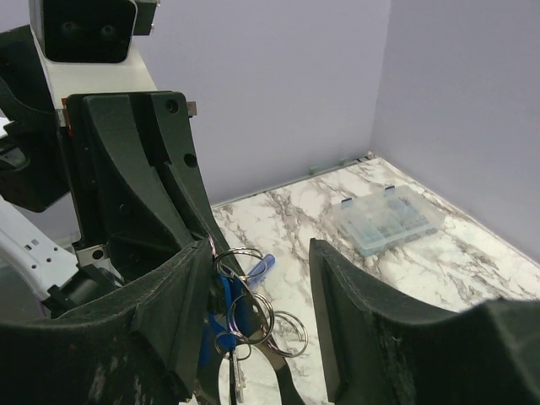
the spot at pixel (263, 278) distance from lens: 0.637 meters.
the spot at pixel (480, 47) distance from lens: 0.629 meters.
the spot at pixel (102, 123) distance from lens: 0.160 meters.
